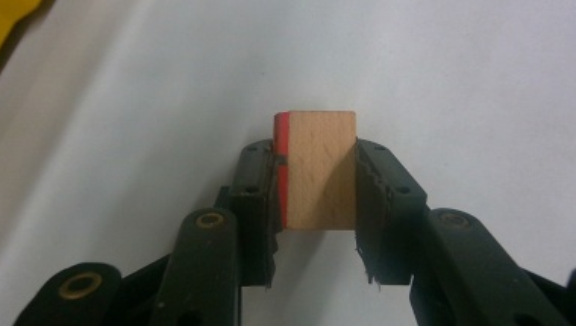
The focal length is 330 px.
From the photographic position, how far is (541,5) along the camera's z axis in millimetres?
140

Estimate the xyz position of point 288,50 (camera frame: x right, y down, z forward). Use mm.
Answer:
(0, -47, 137)

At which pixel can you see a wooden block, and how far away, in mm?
(323,170), 87 mm

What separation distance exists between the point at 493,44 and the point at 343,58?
0.207ft

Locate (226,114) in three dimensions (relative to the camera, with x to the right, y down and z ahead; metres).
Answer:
(-0.025, -0.020, 0.133)

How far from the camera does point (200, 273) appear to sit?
0.183ft

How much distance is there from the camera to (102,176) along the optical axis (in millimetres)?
129

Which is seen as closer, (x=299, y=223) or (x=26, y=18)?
(x=299, y=223)

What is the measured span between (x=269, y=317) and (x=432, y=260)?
0.080m

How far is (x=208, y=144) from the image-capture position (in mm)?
131

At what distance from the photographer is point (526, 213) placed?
0.128 m

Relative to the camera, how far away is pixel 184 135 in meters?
0.132

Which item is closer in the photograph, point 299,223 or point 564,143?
point 299,223

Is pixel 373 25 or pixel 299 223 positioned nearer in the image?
pixel 299 223

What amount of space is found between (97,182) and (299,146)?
0.297 feet

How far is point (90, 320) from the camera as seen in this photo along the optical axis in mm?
51

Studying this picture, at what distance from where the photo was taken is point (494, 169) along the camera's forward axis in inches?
5.13

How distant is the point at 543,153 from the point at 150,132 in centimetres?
15.7
